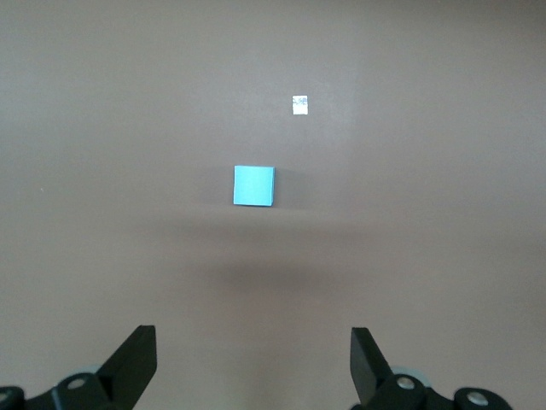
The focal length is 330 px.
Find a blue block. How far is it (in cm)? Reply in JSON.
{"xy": [254, 181], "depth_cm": 52.5}
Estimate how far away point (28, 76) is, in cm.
54.8
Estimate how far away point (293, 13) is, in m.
0.525
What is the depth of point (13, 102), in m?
0.556
